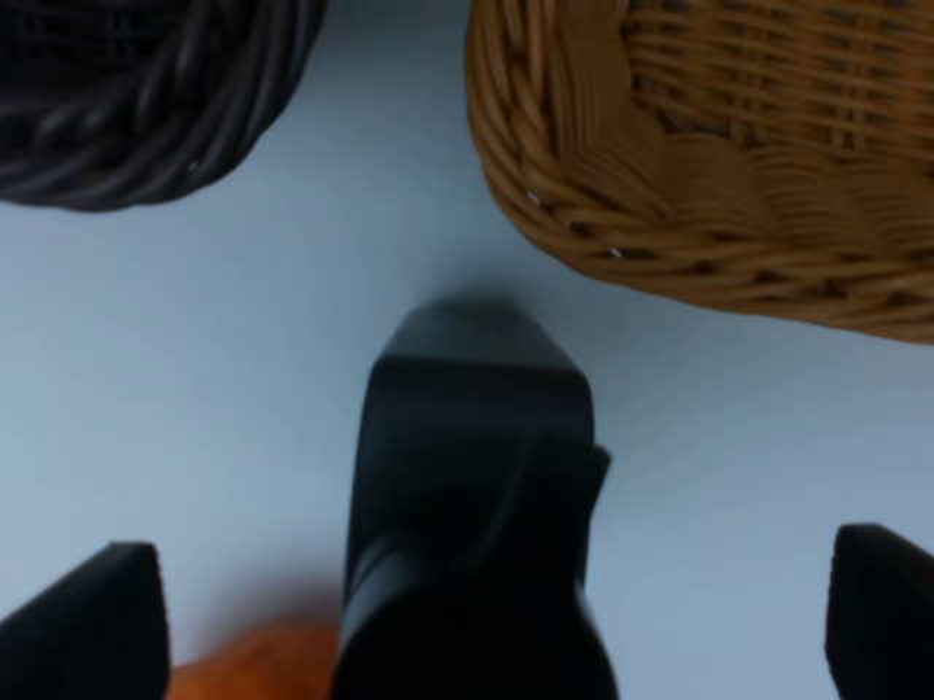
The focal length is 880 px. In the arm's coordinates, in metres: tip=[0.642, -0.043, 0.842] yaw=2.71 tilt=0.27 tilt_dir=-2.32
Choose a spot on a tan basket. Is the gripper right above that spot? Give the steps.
Tan basket: at (718, 153)
Where the gripper would land: (499, 582)
Offset right in the image: about 0.064 m
Offset up in the image: about 0.065 m
Image right, in the arm's axes = (cos(yaw), sin(yaw)) = (cos(2.71), sin(2.71)) = (-0.908, 0.418)
Image up, in the arm's axes = (-sin(yaw), cos(yaw)) = (-0.418, -0.908)
Move = offset right * image right + offset up * image up = 0.064 * (-0.908, 0.418) + 0.065 * (-0.418, -0.908) = (-0.085, -0.032) m
Target = tip + move = (0.642, -0.043) + (-0.085, -0.032) = (0.557, -0.075) m
Distance to move = sqrt((-0.085)^2 + (-0.032)^2) = 0.091 m
Lined up (within 0.02 m)? 0.091 >= 0.02, so no
